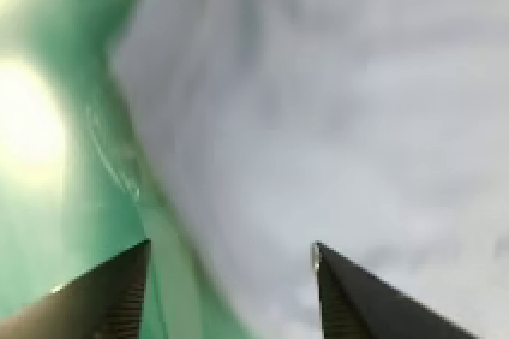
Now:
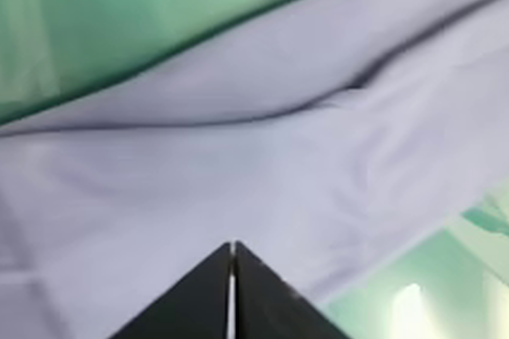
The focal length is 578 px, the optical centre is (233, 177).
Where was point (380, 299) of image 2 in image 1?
out of view
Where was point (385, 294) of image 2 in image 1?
out of view
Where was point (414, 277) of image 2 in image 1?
out of view
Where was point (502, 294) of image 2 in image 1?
out of view
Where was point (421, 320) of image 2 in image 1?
out of view
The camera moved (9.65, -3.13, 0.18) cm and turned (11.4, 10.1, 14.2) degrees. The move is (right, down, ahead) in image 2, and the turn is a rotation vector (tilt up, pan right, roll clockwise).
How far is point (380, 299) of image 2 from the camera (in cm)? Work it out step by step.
In image 1: out of view, so can't triangulate
Depth by eye ≈ 40.4 cm
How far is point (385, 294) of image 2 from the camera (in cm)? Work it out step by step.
In image 1: out of view, so can't triangulate
Depth by eye ≈ 40.6 cm
